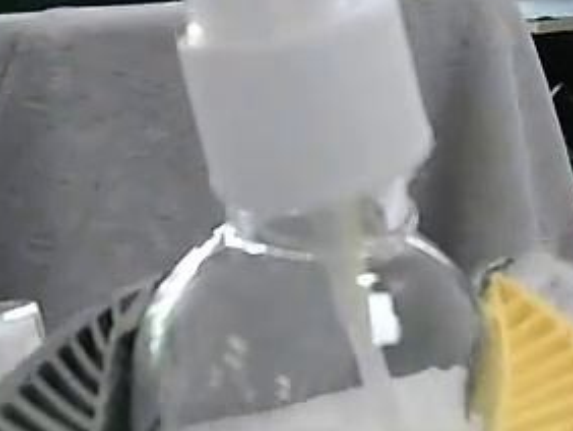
3D dist the spot at pixel (468, 244) to the spot at pixel (500, 177):
4.4 cm.
the spot at pixel (498, 25) camera depth:
52.3 cm.
measured distance the spot at pixel (70, 267) to the spot at pixel (43, 62):
9.3 cm.
closer to viewer the spot at pixel (468, 244) vs the spot at pixel (43, 62):
The spot at pixel (43, 62).
farther target (the spot at pixel (120, 41), the spot at pixel (500, 177)):
The spot at pixel (500, 177).
measured depth of the spot at pixel (70, 267):
41.4 cm.
straight-line distance the spot at pixel (498, 25) to the spot at pixel (549, 129):
8.3 cm.
estimated depth of the spot at pixel (549, 129):
56.9 cm.
